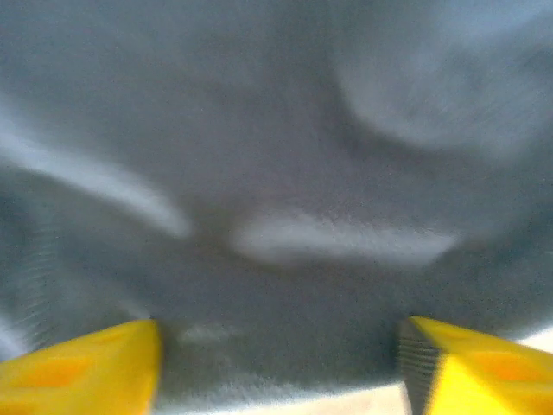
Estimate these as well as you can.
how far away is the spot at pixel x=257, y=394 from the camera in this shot 9.2 centimetres
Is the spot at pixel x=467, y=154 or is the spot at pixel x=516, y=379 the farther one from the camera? The spot at pixel x=467, y=154
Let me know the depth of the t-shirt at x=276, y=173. 9.4 centimetres
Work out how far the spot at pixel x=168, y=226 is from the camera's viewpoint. 9.8 centimetres
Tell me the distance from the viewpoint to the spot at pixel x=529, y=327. 8.8 centimetres
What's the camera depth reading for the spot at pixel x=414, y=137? 8.7 centimetres
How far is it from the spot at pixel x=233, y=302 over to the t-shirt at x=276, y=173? 3.9 centimetres
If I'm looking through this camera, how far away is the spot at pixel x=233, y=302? 9.7 centimetres
